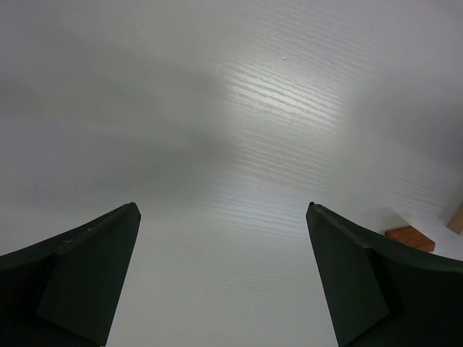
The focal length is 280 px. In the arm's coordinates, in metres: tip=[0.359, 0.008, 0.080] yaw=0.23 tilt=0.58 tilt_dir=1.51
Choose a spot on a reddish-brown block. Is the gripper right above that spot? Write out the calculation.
Reddish-brown block: pixel (409, 238)
Where the gripper would land: (207, 168)
Gap right in the image ≈ 0.183 m
Gap up in the image ≈ -0.075 m
Image right, in the arm's axes = (cos(yaw), sin(yaw)) = (cos(0.23), sin(0.23)) = (0.974, 0.228)
Image up, in the arm's axes = (-sin(yaw), cos(yaw)) = (-0.228, 0.974)
Move = gap right * image right + gap up * image up = 0.183 * (0.974, 0.228) + (-0.075) * (-0.228, 0.974) = (0.195, -0.031) m
New position = tip + move = (0.359, 0.008) + (0.195, -0.031) = (0.554, -0.023) m
Distance to move = sqrt(0.195^2 + (-0.031)^2) = 0.197 m
Lined up (within 0.02 m)? 0.197 >= 0.02, so no
